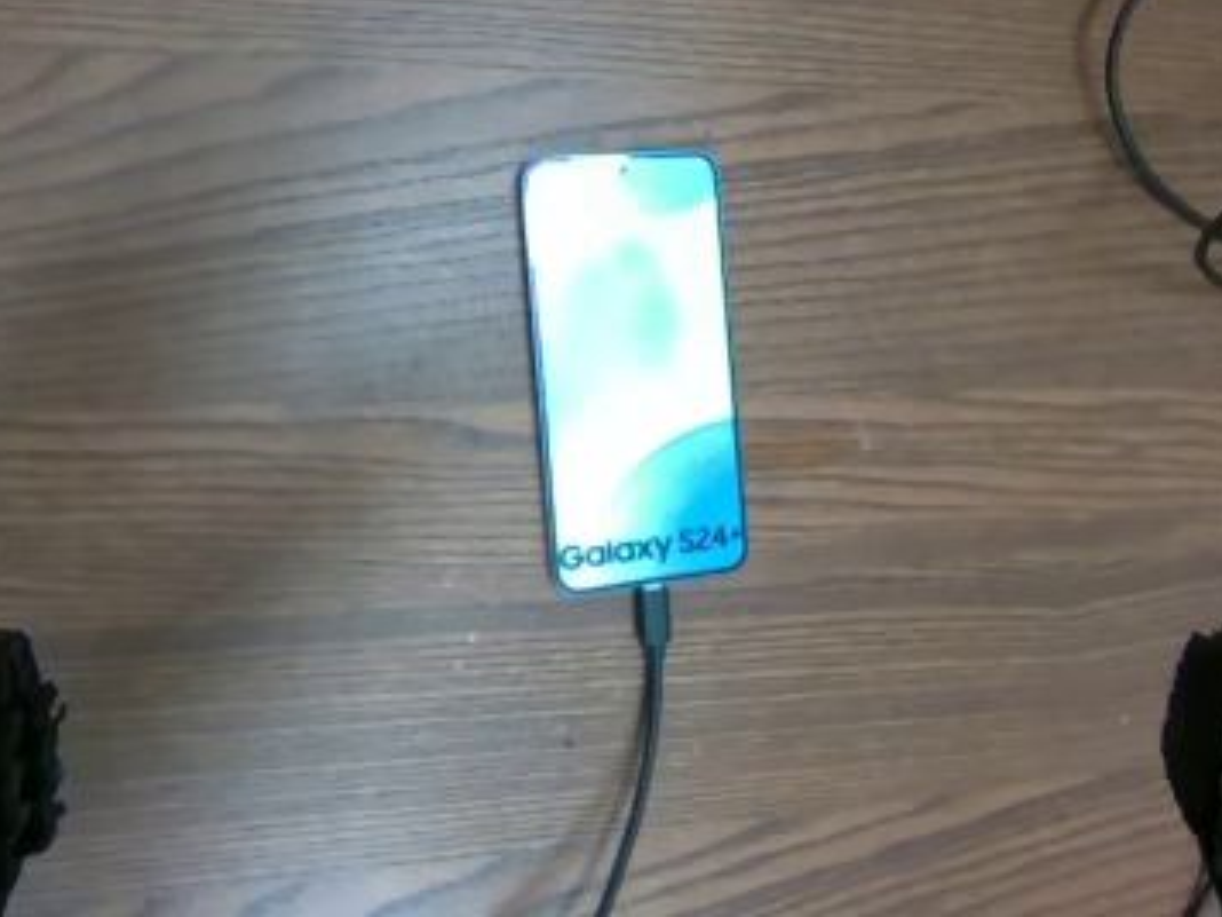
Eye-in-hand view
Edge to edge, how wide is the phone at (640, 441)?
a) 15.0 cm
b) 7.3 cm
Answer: b
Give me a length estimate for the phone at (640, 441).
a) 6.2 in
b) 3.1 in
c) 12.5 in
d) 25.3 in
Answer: a
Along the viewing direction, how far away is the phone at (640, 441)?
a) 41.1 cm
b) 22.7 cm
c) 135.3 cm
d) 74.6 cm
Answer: a
